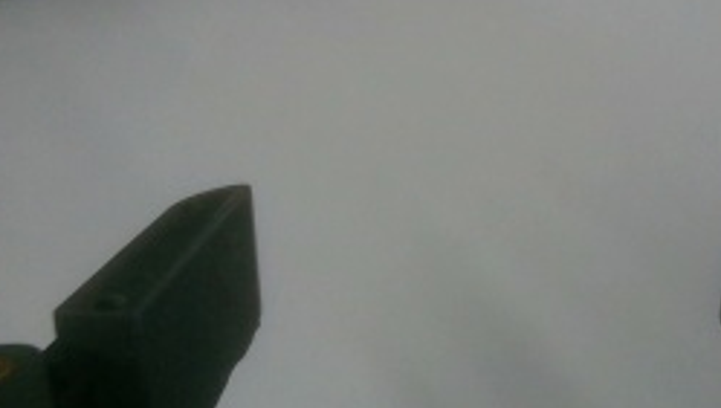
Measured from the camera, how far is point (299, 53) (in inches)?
11.58

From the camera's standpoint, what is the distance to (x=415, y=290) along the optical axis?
21.2 centimetres

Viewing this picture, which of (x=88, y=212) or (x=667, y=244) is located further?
(x=88, y=212)

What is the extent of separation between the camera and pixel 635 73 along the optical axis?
10.04 inches

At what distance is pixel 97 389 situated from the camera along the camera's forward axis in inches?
2.78

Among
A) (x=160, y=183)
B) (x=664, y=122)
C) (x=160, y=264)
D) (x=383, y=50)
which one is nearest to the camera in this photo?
(x=160, y=264)

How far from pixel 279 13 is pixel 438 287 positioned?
0.574 ft

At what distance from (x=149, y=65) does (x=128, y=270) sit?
0.249 m

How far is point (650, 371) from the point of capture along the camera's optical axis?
18.2 cm

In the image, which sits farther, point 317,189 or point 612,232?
point 317,189

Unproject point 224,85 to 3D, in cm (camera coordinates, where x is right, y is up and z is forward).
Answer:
(-6.0, 5.3, 28.9)

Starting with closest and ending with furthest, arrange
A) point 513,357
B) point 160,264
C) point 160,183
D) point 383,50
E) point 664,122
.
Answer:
point 160,264
point 513,357
point 664,122
point 160,183
point 383,50

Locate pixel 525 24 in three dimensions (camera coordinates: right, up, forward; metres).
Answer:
(0.077, 0.084, 0.284)

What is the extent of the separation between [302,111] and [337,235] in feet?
0.220

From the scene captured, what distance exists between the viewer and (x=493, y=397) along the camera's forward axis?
18.6cm

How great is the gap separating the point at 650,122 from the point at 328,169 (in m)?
0.129

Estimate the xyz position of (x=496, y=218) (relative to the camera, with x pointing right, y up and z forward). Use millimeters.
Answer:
(49, -5, 223)

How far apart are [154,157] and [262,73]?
0.060 metres

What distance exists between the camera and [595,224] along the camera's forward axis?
21.5 cm

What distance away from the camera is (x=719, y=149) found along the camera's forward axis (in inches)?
8.87

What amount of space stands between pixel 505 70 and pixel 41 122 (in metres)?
0.204

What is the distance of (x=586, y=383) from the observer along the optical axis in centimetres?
18.4

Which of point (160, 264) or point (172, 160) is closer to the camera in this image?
point (160, 264)
